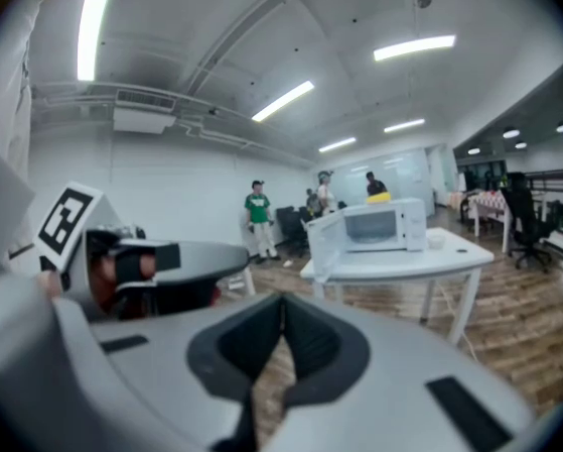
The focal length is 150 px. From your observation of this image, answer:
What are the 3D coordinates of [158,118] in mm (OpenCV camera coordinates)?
(-1907, -1637, 1651)

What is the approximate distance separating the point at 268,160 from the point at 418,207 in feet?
14.63

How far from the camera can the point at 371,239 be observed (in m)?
0.85

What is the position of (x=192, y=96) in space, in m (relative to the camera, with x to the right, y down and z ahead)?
(-1.607, -2.316, 1.982)

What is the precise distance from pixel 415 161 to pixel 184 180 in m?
6.46

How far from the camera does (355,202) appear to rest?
5387 mm

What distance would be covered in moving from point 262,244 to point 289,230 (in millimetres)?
898

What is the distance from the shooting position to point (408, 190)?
408.8 centimetres

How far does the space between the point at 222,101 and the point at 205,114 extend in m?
0.66

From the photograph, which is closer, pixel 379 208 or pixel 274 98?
pixel 379 208

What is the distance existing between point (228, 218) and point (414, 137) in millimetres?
6184

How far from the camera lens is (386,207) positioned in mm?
683

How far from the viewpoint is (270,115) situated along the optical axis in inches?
141.83

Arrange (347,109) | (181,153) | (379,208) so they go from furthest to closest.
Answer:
(347,109) > (181,153) > (379,208)

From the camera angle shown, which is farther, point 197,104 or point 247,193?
point 247,193

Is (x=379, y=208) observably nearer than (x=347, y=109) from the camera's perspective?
Yes

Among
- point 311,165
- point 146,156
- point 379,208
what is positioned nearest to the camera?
point 379,208

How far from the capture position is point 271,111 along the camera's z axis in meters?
2.24

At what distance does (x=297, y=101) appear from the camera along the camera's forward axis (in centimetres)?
314.2

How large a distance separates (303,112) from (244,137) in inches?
73.49

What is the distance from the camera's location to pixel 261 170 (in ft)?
13.75

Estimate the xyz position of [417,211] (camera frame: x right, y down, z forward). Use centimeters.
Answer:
(64.1, -6.3, 57.4)

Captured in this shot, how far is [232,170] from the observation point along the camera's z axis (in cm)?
344.7
